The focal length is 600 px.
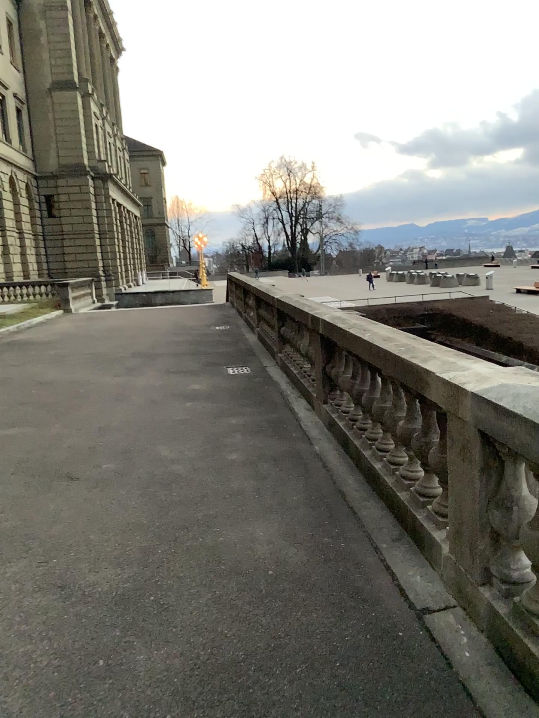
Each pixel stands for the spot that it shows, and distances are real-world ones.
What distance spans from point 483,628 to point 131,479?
110 inches

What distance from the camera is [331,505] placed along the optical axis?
12.9 ft

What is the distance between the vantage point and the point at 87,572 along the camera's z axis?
3.19m

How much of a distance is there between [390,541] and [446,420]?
1.02 meters

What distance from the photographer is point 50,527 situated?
12.2 ft

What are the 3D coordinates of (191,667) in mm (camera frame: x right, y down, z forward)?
(-314, 1285, 2426)

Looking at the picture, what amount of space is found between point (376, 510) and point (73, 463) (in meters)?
2.50

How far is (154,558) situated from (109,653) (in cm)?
81

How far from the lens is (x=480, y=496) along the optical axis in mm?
2521

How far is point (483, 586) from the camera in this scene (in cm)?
256

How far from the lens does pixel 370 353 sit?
3.91 m

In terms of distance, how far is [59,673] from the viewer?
7.91ft

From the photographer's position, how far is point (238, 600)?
2.90 meters

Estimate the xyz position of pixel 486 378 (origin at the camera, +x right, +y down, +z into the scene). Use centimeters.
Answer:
(93, 12, 256)

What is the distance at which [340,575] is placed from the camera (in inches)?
122

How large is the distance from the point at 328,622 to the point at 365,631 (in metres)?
0.17

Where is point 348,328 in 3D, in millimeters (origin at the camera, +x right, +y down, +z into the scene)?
(589, -169, 4410)

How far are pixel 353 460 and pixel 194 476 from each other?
49.1 inches
